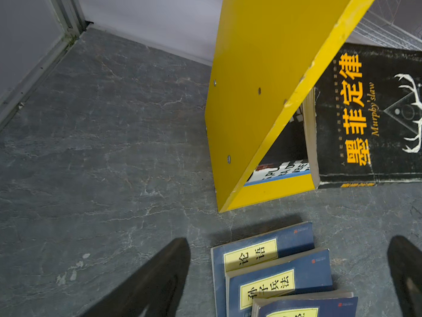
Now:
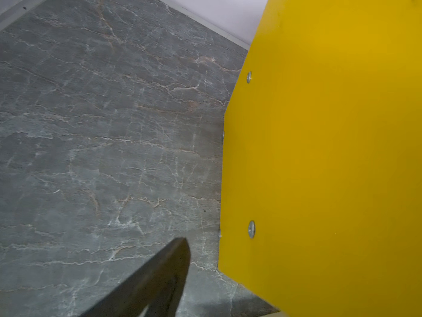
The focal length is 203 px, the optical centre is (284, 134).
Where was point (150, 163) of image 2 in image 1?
[159, 154]
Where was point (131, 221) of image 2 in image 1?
[154, 191]
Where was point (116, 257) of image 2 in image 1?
[150, 213]
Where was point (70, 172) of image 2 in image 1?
[108, 167]
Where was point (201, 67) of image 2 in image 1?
[181, 86]
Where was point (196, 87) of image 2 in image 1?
[180, 100]
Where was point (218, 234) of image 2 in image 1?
[214, 191]
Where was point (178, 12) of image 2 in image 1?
[156, 49]
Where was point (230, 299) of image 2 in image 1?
[230, 229]
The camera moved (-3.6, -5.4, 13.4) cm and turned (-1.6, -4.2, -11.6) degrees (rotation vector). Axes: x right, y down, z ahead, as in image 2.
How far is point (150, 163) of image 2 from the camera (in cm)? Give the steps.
Same point in image 1: (159, 154)
Lens distortion: small
Without the rotation = (159, 154) rotated by (1.6, 4.2, 11.6) degrees = (178, 125)
Disparity in y = 125 − 163 = -38 px
Pixels from centre = 125 − 134 = -9 px
Depth = (focal length × move down − pixels from centre × move ahead) ÷ disparity = (203 × (-5.4) − (-9) × 13.4) ÷ (-38) = (-1096.2 − (-120.6)) ÷ (-38) = -975.6 ÷ (-38) = 25.7 cm
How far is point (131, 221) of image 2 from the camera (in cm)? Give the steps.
Same point in image 1: (154, 191)
Lens distortion: small, but non-square pixels can throw off triangulation
Estimated depth ≈ 22.6 cm
